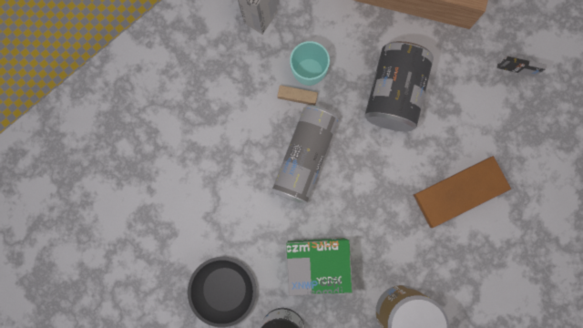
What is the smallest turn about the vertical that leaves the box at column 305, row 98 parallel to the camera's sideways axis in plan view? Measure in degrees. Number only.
12
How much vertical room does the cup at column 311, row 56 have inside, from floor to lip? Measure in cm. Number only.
5.2
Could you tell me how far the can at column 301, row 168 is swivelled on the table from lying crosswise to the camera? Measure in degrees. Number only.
69
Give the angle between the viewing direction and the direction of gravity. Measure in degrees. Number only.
7
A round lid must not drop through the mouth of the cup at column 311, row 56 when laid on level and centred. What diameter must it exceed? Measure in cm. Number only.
5.1
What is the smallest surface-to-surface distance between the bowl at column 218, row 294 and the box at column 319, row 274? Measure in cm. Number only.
4.6
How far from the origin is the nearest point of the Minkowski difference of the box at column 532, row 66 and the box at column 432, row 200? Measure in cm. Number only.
13.4
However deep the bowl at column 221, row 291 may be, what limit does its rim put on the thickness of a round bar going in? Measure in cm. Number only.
8.6
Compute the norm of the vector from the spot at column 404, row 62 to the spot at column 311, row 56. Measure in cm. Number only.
14.5
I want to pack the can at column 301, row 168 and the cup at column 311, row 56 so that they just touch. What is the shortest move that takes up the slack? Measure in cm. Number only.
3.2
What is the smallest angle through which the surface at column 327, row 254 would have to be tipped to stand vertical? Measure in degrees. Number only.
90
